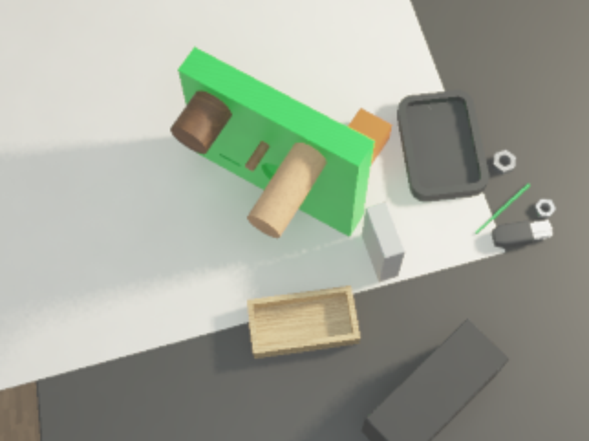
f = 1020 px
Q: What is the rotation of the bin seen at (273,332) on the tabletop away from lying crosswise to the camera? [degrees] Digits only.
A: 8
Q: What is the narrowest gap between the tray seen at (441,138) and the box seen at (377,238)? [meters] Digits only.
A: 0.038
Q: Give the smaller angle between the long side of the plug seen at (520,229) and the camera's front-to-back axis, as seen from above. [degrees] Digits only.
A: 82
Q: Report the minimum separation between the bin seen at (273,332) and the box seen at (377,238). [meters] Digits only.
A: 0.023
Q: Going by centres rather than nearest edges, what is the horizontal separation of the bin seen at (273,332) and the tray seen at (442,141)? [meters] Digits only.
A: 0.181
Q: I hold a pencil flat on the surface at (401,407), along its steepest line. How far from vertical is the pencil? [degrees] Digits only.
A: 90
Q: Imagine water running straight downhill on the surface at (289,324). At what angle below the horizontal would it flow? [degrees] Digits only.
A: 0
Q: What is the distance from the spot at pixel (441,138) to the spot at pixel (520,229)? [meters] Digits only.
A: 0.097
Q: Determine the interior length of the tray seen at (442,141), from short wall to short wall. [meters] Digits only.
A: 0.076
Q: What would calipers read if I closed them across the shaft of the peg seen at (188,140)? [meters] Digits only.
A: 0.030
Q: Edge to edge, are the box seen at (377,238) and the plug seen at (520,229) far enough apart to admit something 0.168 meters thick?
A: no
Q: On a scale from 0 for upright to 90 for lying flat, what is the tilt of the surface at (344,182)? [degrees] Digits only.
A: 0
